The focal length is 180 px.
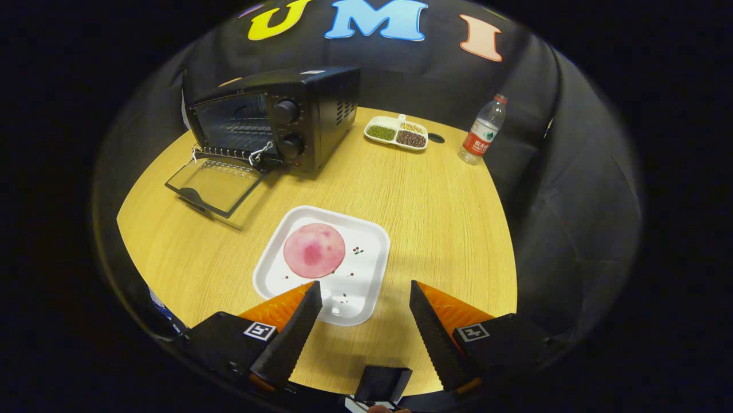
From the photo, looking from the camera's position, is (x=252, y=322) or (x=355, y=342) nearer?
(x=252, y=322)

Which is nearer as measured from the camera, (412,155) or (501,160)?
(412,155)

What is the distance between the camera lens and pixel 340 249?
0.739 ft

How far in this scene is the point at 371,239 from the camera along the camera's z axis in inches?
9.56

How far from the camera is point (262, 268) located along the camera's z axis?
0.616 ft

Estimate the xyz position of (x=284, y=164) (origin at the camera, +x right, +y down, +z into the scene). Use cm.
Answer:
(-15.4, -9.1, 29.1)

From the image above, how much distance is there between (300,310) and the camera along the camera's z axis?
9.0cm

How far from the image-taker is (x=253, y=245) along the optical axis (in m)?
0.216

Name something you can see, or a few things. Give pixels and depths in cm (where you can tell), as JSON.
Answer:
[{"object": "white square plate", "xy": [366, 258], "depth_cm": 22.4}, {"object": "round pink slice", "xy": [314, 250], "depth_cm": 22.0}, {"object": "black toaster oven", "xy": [286, 115], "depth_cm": 19.1}, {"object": "water bottle", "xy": [484, 131]}]

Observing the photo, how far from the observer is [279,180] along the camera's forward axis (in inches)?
12.07

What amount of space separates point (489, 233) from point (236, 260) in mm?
401

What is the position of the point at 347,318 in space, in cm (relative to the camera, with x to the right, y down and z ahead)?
(-2.6, 13.7, 16.7)

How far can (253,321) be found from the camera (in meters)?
0.063

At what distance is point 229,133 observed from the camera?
34.1 centimetres

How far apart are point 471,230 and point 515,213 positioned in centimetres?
50.2

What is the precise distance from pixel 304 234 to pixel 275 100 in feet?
0.723

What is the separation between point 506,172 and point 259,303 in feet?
3.012

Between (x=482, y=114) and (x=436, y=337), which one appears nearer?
(x=436, y=337)
